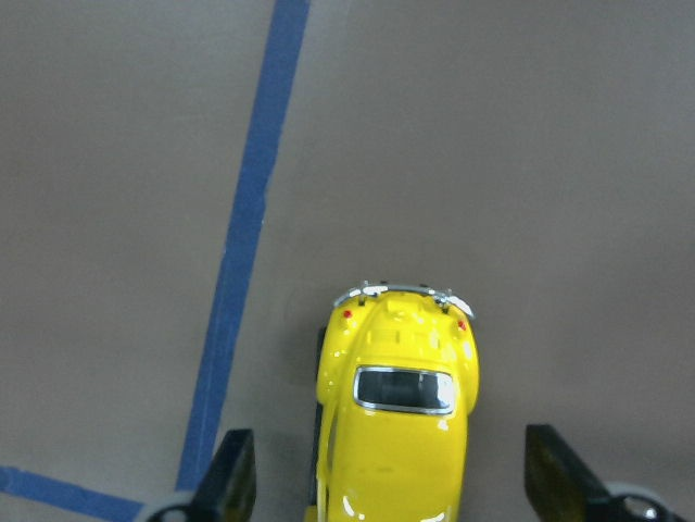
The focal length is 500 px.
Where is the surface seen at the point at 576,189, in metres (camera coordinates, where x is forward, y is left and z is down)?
(0.154, -0.068, -0.021)

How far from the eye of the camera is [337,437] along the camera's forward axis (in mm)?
136

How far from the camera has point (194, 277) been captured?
0.527ft

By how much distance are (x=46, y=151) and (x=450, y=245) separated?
0.13 metres

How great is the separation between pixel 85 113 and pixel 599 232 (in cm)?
16.3

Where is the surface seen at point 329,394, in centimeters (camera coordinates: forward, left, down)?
(14.4, 0.7, 3.9)

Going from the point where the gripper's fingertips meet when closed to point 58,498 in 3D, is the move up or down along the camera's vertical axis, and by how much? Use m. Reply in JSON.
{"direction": "down", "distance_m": 0.024}

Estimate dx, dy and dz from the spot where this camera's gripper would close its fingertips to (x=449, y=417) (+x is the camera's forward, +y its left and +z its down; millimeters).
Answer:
(-27, -14, -18)

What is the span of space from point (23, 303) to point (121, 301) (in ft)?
0.11

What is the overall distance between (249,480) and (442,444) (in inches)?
2.52

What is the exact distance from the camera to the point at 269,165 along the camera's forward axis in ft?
0.51

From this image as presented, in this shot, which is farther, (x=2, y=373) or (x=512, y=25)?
(x=2, y=373)

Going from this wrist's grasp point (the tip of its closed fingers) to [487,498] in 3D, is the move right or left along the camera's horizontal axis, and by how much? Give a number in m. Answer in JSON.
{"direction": "right", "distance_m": 0.035}

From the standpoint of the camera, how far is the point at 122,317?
163 millimetres

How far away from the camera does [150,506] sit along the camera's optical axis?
0.568 ft

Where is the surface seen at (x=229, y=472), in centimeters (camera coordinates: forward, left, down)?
(13.1, 3.2, 5.6)

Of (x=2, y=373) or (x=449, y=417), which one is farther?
(x=2, y=373)

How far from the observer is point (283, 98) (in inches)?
5.95

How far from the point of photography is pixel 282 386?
0.546 ft

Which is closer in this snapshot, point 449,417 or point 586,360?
point 449,417

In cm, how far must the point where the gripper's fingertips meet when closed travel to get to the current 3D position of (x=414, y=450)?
3.0

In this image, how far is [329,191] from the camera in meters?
0.16

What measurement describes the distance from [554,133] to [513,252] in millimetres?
38

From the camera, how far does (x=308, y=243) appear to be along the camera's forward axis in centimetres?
15.8

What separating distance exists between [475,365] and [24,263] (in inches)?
5.69
